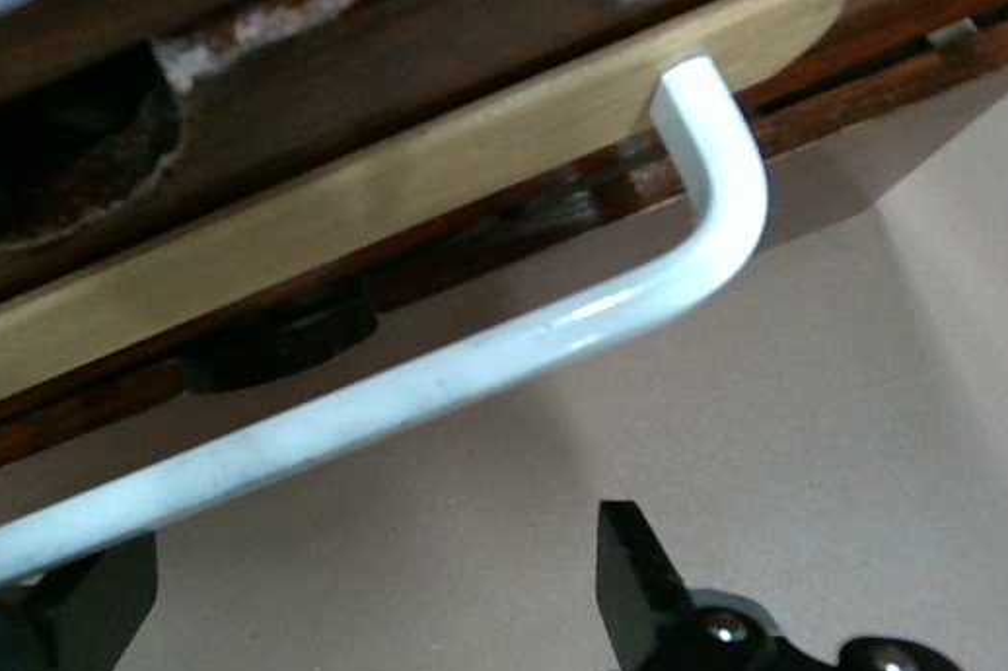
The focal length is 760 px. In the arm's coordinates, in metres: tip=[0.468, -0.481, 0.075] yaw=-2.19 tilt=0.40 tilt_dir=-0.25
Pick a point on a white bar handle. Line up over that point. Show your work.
White bar handle: pixel (699, 121)
Where the gripper would land: (430, 518)
Gap right in the picture: about 0.061 m
Gap up in the picture: about 0.059 m
Picture right, in the arm's axes = (cos(yaw), sin(yaw)) = (cos(-2.19), sin(-2.19)) = (-0.580, -0.814)
Picture up, in the arm's axes = (-sin(yaw), cos(yaw)) = (0.814, -0.580)
Move = gap right * picture right + gap up * picture up = 0.061 * (-0.580, -0.814) + 0.059 * (0.814, -0.580) = (0.013, -0.084) m
Goal = tip + move = (0.468, -0.481) + (0.013, -0.084) = (0.481, -0.565) m
Length of the move = sqrt(0.013^2 + (-0.084)^2) = 0.085 m
Lined up before the move (within 0.02 m)? 0.085 >= 0.02, so no
